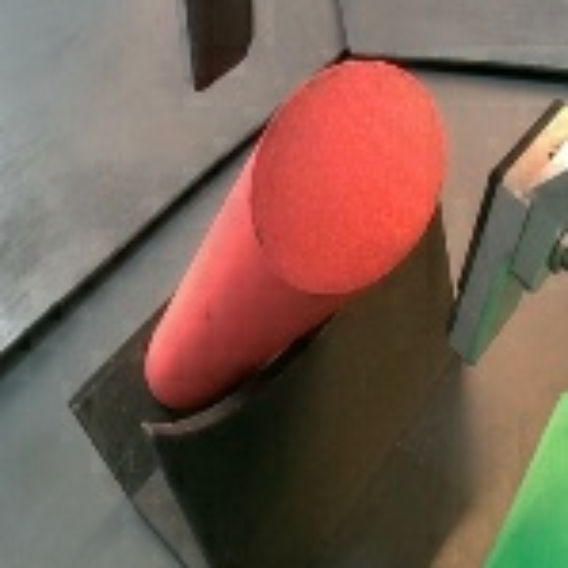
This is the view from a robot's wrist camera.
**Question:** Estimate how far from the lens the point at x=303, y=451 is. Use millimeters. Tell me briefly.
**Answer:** It's 188 mm away.

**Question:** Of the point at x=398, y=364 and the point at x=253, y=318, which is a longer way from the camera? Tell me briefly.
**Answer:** The point at x=398, y=364, I'd say.

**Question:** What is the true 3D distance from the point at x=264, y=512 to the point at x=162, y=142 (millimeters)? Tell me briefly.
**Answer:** Somewhere around 276 mm.

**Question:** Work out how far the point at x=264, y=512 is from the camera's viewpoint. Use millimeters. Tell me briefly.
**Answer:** Approximately 181 mm.

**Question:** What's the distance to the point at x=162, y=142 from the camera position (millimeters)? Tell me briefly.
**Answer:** Its depth is about 413 mm.

